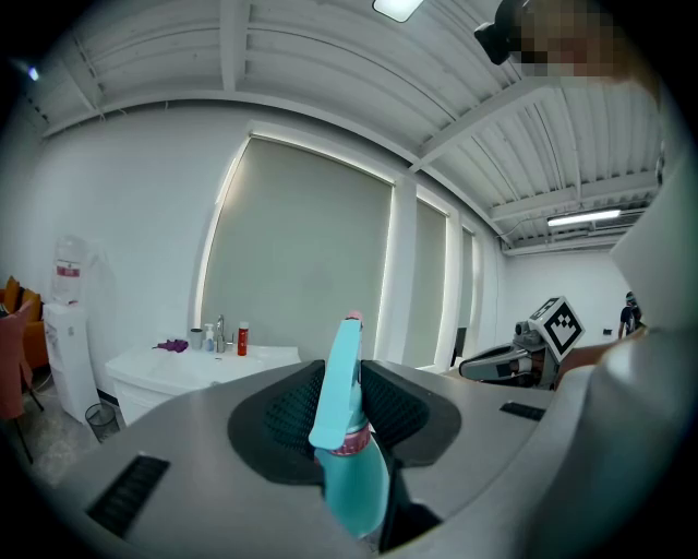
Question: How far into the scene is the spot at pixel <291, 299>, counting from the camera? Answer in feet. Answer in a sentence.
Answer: The camera is 4.0 ft from the spot at pixel <291, 299>.

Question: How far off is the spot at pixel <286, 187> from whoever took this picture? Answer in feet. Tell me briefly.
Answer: Around 4.0 ft.

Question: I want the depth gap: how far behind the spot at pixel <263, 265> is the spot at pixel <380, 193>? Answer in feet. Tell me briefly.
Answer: Estimated 1.5 ft.

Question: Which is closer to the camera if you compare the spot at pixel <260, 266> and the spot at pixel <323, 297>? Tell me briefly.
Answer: Going with the spot at pixel <260, 266>.

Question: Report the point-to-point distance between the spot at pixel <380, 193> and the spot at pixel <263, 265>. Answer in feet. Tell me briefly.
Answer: Around 4.4 ft.

